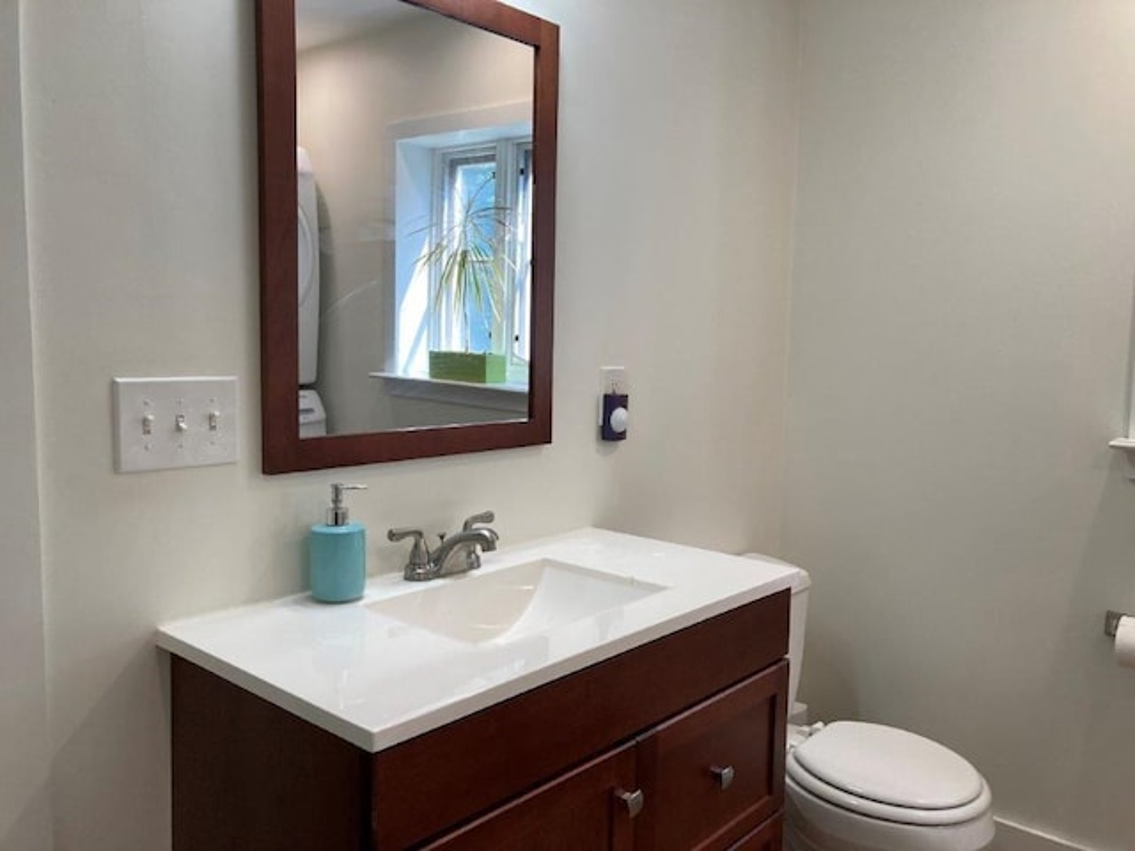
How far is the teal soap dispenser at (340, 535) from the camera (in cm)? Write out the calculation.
Edge pixels: (336, 482), (336, 604)
Actual span ≈ 17.8 cm
Span in the image = 604 − 482 = 122 px
Focal length ≈ 910 px
Distance from the camera = focal length × actual span / span in the image = 910 × 17.8 / 122 = 132.8 cm
